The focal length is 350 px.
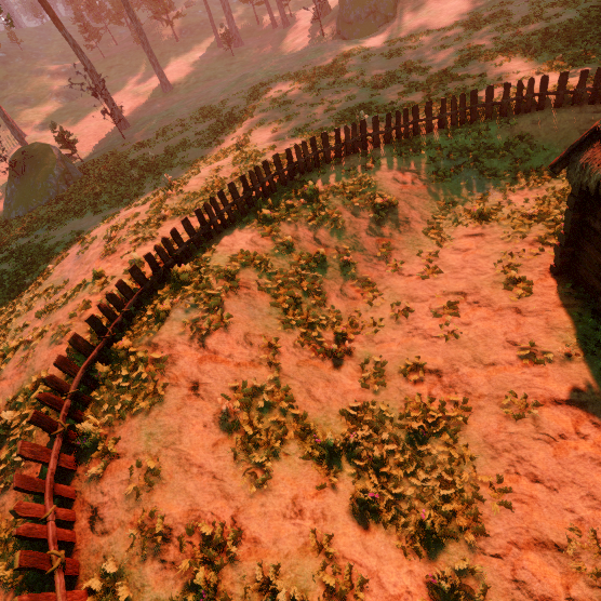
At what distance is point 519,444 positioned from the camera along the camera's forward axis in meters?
7.23

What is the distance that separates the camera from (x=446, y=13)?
1241 inches

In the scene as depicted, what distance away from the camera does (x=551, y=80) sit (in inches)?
638

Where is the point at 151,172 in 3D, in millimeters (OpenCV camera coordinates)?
(-10528, -8999, 25060)

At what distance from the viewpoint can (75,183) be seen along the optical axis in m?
28.9

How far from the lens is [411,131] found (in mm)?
16612

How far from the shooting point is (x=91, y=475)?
267 inches

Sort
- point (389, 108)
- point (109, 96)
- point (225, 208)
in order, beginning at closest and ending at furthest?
point (225, 208) < point (389, 108) < point (109, 96)

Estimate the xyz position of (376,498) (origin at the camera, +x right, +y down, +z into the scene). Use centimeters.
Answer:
(165, 432, 729)

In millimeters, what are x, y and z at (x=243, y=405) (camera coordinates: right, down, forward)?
(-1342, 2514, 8082)

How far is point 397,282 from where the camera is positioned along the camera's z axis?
11921 mm

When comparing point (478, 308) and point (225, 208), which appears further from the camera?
point (225, 208)

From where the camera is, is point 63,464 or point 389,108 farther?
point 389,108

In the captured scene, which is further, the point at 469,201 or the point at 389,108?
the point at 389,108

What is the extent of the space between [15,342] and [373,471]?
11.8 metres

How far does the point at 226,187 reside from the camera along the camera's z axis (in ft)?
51.9

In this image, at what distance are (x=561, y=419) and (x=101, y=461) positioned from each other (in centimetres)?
979

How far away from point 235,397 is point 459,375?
18.7ft

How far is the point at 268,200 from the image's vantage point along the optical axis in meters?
13.8

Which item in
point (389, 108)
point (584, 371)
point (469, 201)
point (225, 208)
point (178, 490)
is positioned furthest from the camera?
point (389, 108)

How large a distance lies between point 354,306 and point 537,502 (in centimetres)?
701

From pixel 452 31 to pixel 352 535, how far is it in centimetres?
3468

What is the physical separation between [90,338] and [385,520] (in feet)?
28.6
